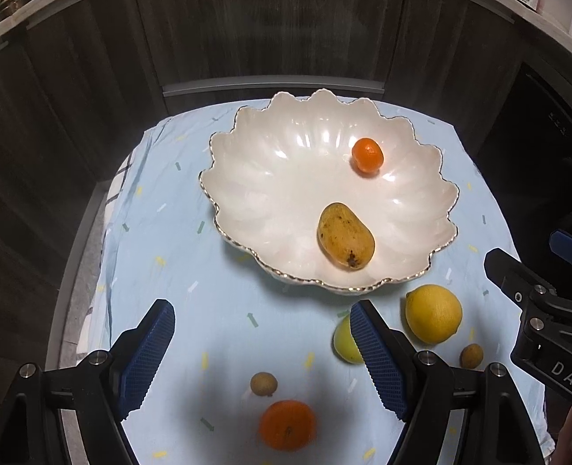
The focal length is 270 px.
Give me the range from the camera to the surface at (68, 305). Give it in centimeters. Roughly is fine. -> Around 66 centimeters.
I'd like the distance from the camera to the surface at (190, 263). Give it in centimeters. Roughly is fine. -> Roughly 28 centimeters from the viewpoint.
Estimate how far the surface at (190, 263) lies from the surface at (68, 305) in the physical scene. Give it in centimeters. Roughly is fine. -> Estimated: 74 centimeters.
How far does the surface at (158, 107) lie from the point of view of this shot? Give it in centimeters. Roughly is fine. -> 63 centimeters or so.
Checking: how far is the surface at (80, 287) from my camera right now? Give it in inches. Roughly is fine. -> 28 inches.
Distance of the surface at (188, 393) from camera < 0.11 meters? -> no
